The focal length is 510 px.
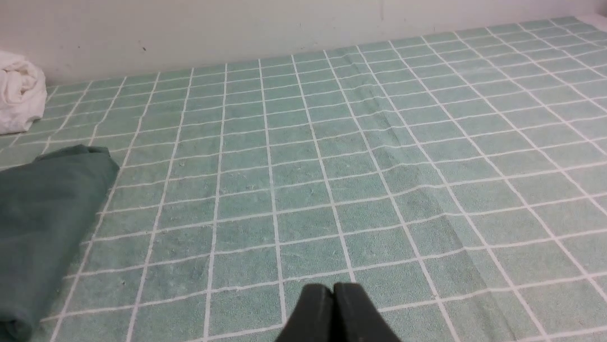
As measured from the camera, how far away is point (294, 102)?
0.615 meters

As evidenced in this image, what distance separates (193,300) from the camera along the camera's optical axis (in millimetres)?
342

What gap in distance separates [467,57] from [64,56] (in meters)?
0.566

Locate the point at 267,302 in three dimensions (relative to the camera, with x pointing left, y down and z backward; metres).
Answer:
(0.024, 0.087, -0.332)

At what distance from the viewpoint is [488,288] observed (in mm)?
321

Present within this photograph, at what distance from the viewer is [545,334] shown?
286 millimetres

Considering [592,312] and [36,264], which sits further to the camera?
[36,264]

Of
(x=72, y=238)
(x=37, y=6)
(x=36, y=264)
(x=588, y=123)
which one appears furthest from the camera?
(x=37, y=6)

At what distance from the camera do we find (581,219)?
37.0 cm

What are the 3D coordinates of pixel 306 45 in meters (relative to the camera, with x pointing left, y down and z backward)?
(-0.005, -0.188, -0.771)

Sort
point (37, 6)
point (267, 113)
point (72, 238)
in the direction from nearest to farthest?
point (72, 238), point (267, 113), point (37, 6)

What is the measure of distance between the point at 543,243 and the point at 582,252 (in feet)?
0.080

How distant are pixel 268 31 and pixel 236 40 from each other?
49 mm

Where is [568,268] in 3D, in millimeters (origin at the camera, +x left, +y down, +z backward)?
(-174, 64, -330)

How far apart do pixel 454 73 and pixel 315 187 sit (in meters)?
0.297

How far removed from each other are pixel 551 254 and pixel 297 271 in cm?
17.4

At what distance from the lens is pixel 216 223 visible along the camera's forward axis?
0.415 metres

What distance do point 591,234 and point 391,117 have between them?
247 millimetres

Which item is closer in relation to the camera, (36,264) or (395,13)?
(36,264)

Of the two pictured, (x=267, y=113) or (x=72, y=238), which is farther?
(x=267, y=113)

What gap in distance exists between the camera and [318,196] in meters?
0.434

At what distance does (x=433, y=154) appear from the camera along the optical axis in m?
0.475

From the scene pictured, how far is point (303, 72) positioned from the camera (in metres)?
0.701
